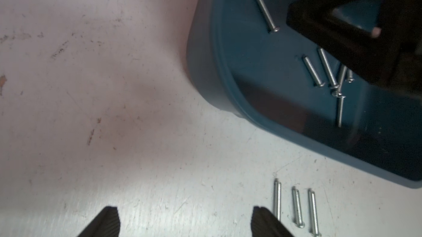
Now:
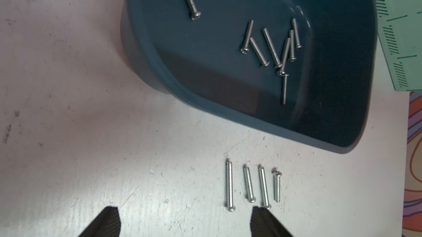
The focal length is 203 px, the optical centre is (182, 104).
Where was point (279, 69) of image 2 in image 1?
[335, 89]
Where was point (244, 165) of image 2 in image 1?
[294, 188]
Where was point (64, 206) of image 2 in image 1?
[128, 205]
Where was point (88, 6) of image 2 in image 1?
[160, 29]
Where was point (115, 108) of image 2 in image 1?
[175, 121]
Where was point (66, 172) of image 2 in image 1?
[132, 175]
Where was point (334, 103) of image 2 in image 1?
[400, 130]
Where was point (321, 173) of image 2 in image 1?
[380, 206]
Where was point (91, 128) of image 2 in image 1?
[154, 137]
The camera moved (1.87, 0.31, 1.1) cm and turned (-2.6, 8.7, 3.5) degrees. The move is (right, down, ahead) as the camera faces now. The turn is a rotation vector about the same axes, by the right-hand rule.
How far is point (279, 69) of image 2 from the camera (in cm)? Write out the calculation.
Same point in image 1: (335, 89)
Lens distortion: small
Without the rotation = (335, 89) rotated by (2.6, -8.7, -3.5) degrees = (291, 74)
Disparity in x = 291 - 279 = 12 px
Pixels from centre = 291 - 182 = 109 px
Depth = (focal length * move right - pixels from centre * move ahead) / disparity = (203 * 1.87 - 109 * 1.1) / 12 = (379.61 - 119.9) / 12 = 259.71 / 12 = 21.6 cm
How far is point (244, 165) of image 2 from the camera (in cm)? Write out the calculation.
Same point in image 1: (294, 188)
Lens distortion: small, but non-square pixels can throw off triangulation
Estimated depth ~ 20.5 cm
